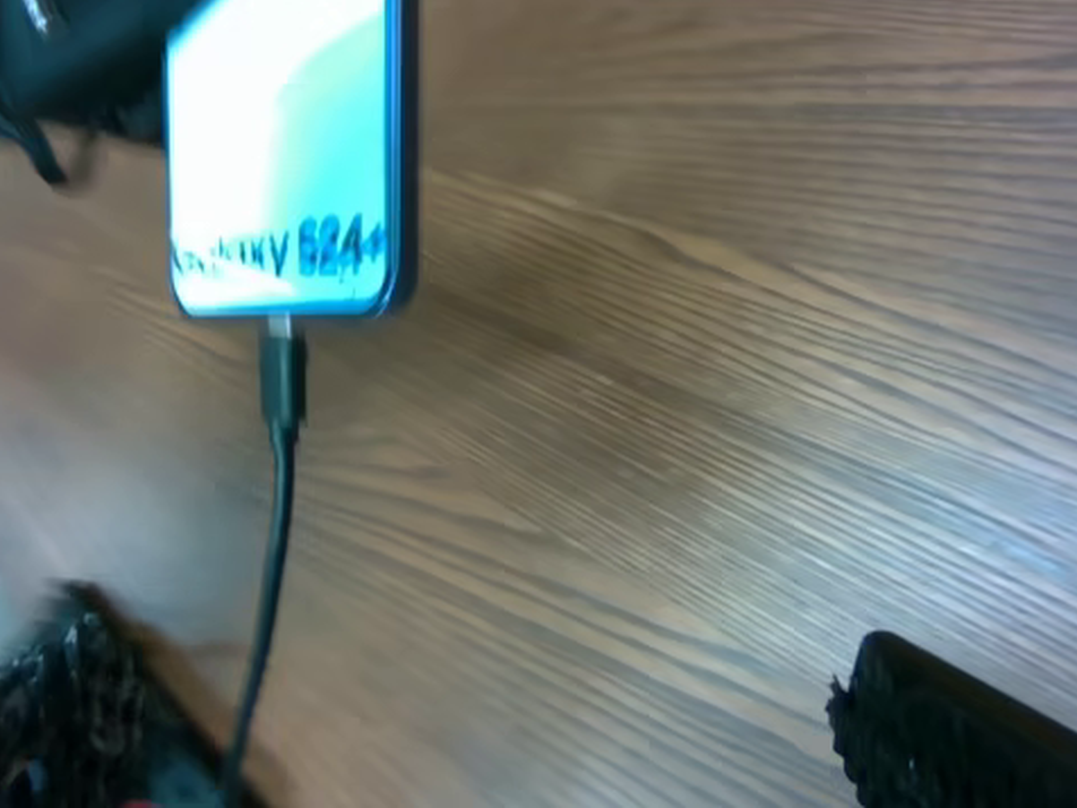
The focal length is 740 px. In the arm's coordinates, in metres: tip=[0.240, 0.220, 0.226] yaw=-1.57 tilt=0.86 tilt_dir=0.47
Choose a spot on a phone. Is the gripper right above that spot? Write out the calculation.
Phone: pixel (290, 62)
Spot straight below the gripper: (774, 650)
Offset right in the image ≈ -0.046 m
Offset up in the image ≈ 0.113 m
Image right, in the arm's axes = (cos(yaw), sin(yaw)) = (cos(-1.57), sin(-1.57)) = (0.001, -1.000)
Image up, in the arm's axes = (-sin(yaw), cos(yaw)) = (1.000, 0.001)
Move = offset right * image right + offset up * image up = -0.046 * (0.001, -1.000) + 0.113 * (1.000, 0.001) = (0.113, 0.046) m
Goal = tip + move = (0.240, 0.220) + (0.113, 0.046) = (0.353, 0.266) m
Distance to move = sqrt(0.113^2 + 0.046^2) = 0.122 m
Lined up (within 0.02 m)? 0.122 >= 0.02, so no
